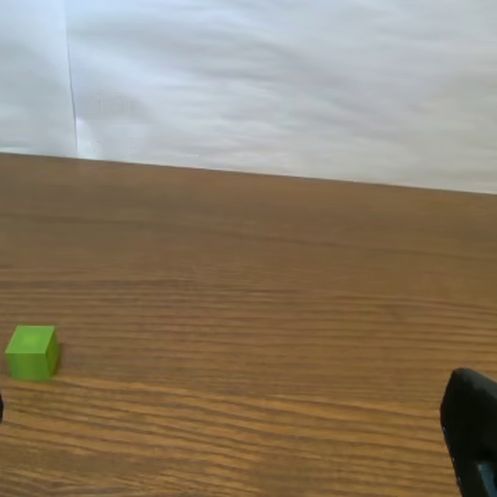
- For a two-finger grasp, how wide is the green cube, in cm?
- Roughly 3.5 cm.
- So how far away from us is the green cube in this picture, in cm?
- Roughly 30.0 cm.
